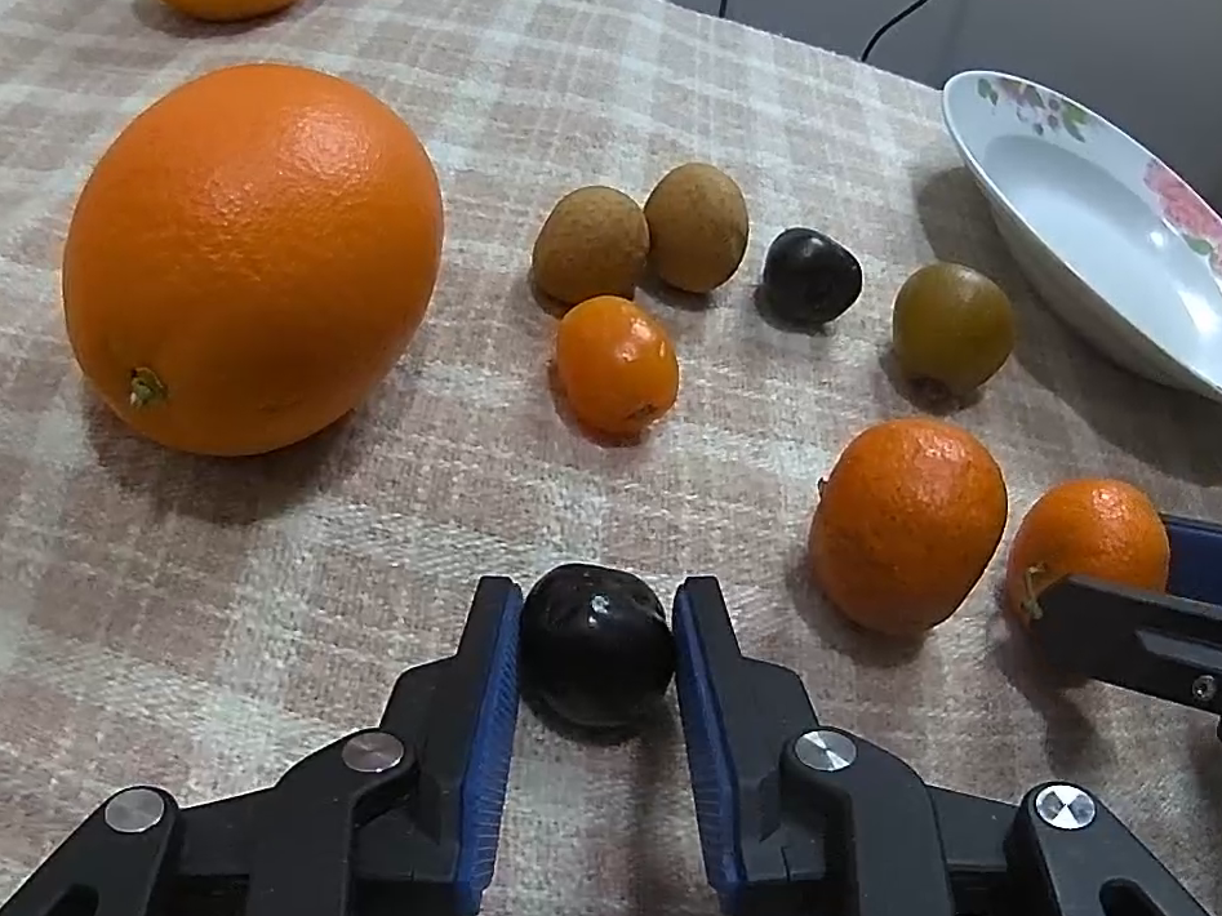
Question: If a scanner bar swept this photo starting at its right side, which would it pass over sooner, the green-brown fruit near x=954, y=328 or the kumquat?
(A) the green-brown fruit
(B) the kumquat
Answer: A

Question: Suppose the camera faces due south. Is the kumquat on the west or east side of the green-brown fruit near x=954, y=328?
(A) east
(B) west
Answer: A

